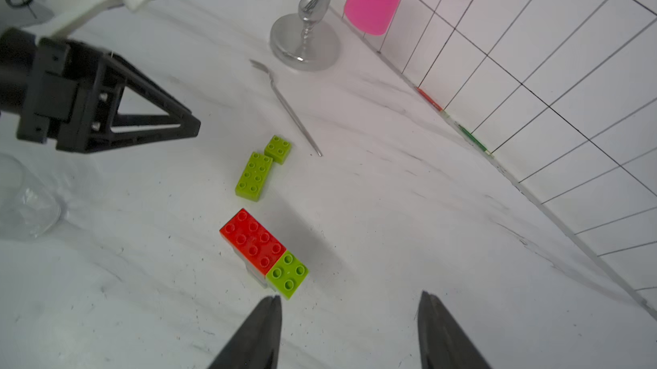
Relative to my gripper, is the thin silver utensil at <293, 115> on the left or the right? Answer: Going by the photo, left.
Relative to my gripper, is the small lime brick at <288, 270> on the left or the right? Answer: Going by the photo, left.
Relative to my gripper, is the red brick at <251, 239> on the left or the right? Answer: Going by the photo, left.
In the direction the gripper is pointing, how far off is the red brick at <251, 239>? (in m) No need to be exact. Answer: 0.15m in the pointing direction.
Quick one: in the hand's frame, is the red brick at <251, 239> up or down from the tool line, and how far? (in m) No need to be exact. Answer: Go 0.11m down.
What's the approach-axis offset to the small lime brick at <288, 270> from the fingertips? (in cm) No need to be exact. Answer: The small lime brick at <288, 270>: 13cm.
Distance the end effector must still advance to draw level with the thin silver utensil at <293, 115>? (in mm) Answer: About 395mm, forward only.
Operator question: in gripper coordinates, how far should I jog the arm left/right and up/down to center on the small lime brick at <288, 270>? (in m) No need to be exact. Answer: Move the gripper 0.06m left and 0.13m down.
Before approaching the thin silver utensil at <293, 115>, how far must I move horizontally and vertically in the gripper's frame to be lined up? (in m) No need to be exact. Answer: Shift 0.10m left and 0.06m down.
